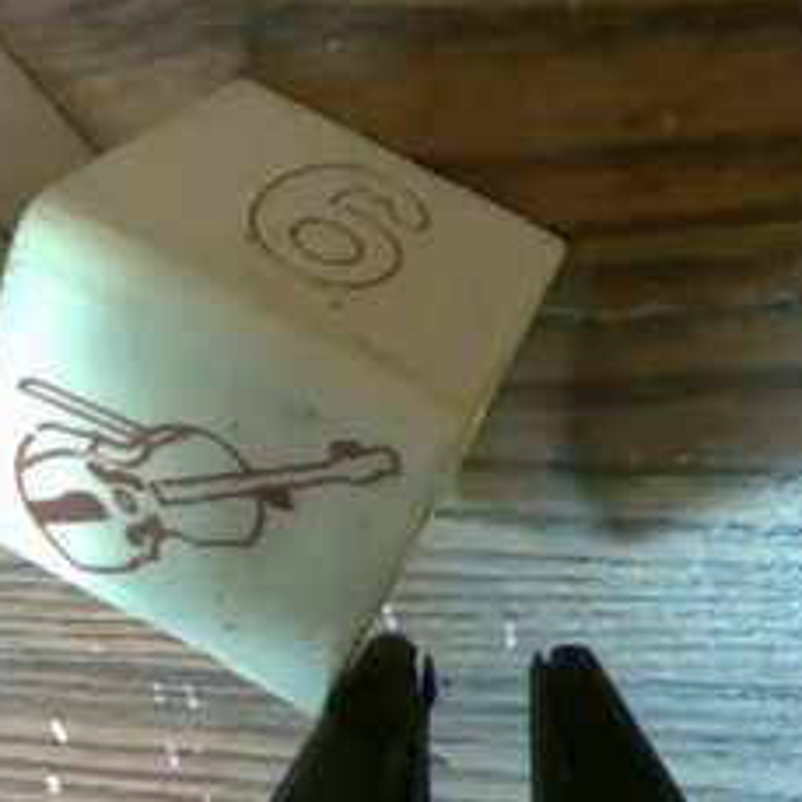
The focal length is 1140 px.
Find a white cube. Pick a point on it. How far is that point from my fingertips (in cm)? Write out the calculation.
Where the fingertips would meet: at (505, 703), depth ≈ 9.5 cm
White cube: at (264, 309), depth ≈ 7.0 cm
Ahead = object depth - fingertip depth = 7.0 - 9.5 = -2.5 cm
Right of the fingertips ≈ -1.5 cm
Down from the fingertips ≈ -3.3 cm
Distance = √(ahead² + right² + down²) = √((-2.5)² + (-1.5)² + (-3.3)²) = 4.4 cm
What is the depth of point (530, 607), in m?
0.11
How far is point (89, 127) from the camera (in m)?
0.10
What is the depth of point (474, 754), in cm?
12.5
